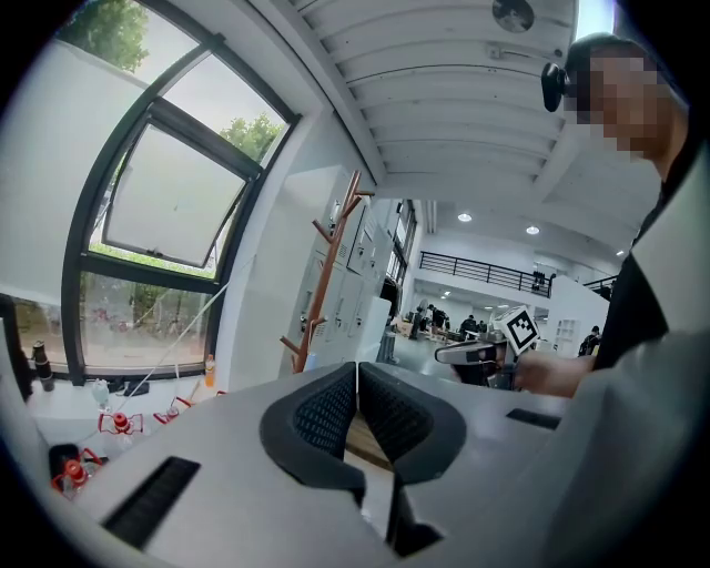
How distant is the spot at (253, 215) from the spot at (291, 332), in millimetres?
873 millimetres.
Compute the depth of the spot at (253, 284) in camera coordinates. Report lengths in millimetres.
862 millimetres.
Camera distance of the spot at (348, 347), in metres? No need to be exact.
1.32 metres.
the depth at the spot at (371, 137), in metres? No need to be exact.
1.54 metres.
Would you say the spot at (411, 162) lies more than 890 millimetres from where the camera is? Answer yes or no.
Yes.
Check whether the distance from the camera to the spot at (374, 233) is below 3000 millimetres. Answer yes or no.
Yes.
